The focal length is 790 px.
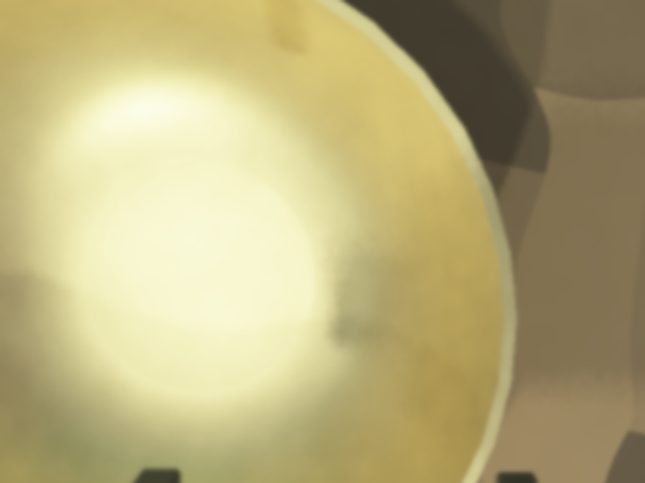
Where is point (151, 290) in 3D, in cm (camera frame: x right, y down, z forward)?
(-5.5, 1.6, 26.5)

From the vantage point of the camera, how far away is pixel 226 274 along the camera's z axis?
0.859 feet

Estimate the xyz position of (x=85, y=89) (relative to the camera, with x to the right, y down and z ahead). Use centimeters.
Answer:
(-7.0, -4.5, 24.4)

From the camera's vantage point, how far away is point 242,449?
26.3cm

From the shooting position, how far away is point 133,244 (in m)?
0.26

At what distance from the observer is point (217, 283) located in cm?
26.2

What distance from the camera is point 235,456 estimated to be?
0.26 m

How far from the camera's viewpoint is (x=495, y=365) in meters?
0.20

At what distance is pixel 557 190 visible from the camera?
9.91 inches

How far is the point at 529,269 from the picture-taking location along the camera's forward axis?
256 millimetres
